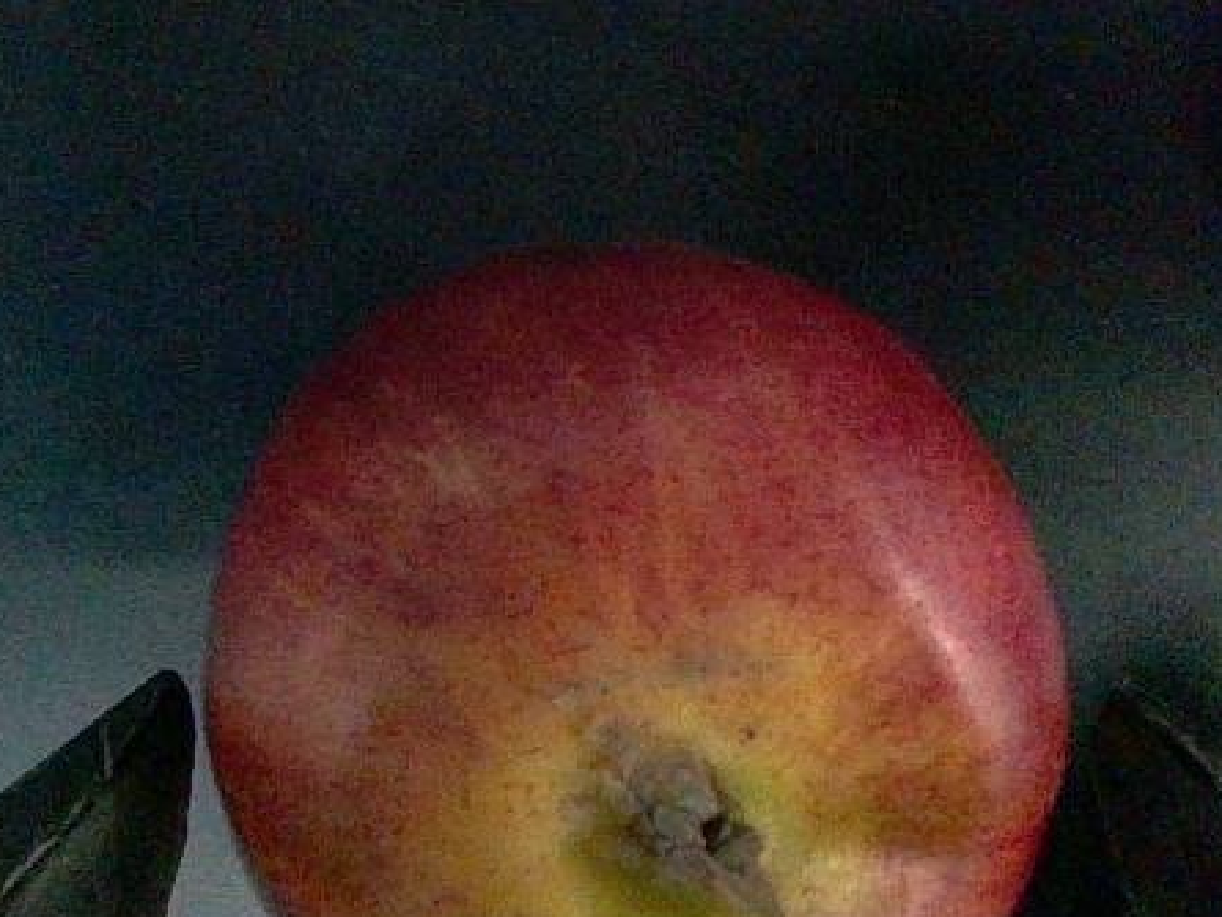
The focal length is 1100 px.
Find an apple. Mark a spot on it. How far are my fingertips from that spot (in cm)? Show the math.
Where the fingertips would meet: pixel (638, 720), depth ≈ 10.0 cm
Apple: pixel (632, 685), depth ≈ 7.0 cm
Ahead = object depth - fingertip depth = 7.0 - 10.0 = -3.0 cm
Right of the fingertips ≈ -0.3 cm
Down from the fingertips ≈ -0.9 cm
Straight-line distance = √(ahead² + right² + down²) = √((-3.0)² + (-0.3)² + (-0.9)²) = 3.1 cm
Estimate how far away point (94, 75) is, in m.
0.127
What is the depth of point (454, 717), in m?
0.071
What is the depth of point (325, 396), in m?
0.083
